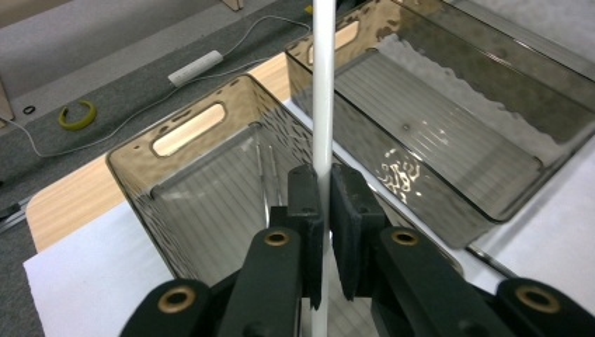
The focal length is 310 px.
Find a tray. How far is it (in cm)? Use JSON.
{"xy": [465, 117], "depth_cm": 35.7}
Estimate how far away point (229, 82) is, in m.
0.303
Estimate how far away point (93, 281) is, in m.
0.285
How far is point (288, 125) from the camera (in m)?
0.300
